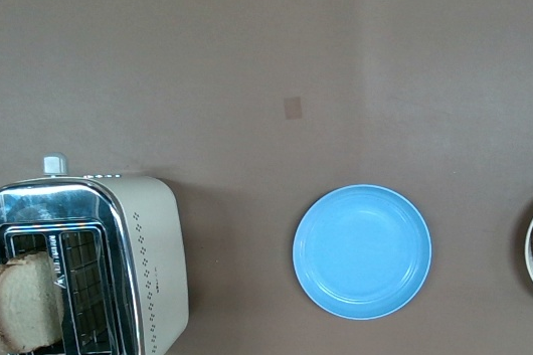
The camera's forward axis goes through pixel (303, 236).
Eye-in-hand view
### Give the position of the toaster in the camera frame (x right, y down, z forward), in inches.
(-7.9, -0.2, 15.8)

